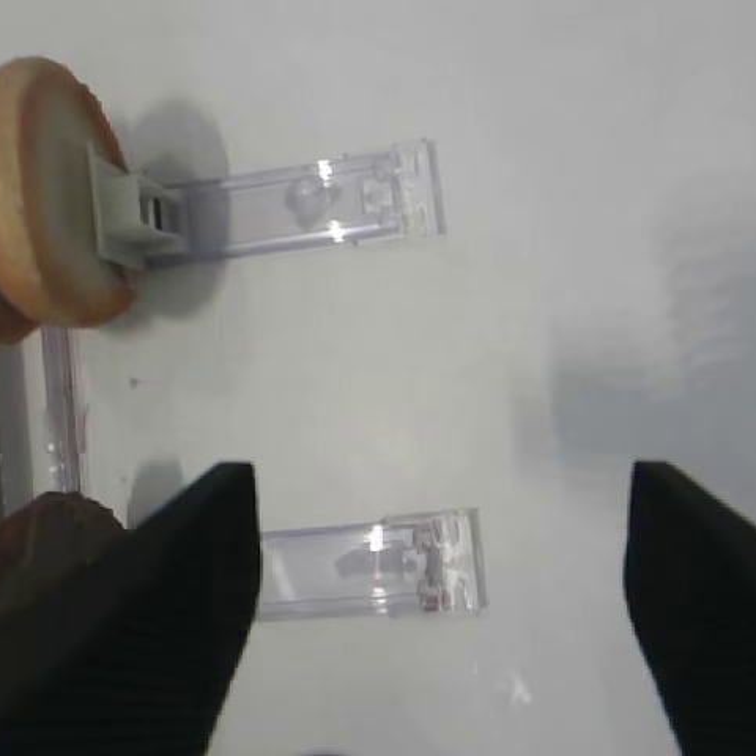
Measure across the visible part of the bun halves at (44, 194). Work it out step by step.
True size: about 8.7 cm
Edge pixels: (35, 58), (54, 324)
Apparent size = sqrt((54 - 35)^2 + (324 - 58)^2) = 267 px
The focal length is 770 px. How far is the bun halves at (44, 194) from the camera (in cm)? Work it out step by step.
Depth = focal length * true size / apparent size = 770 * 8.7 / 267 = 25.1 cm
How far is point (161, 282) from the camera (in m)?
0.32
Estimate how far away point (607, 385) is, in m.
0.29
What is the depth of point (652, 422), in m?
0.29
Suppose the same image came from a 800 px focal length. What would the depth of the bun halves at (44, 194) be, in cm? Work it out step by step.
Depth = focal length * true size / apparent size = 800 * 8.7 / 267 = 26.1 cm
